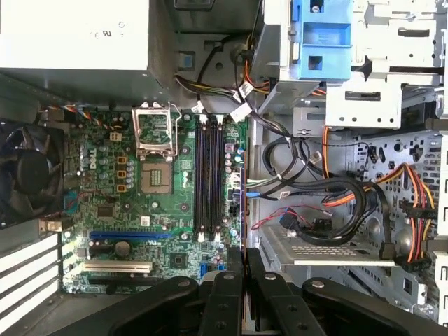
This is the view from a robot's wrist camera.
### Scanning the photo from its left edge to its right, does the centre come after or before the square processor socket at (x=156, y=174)?
After.

### When the square processor socket is dragged toward the photo's centre, which side of it trails, left or right?
Left.

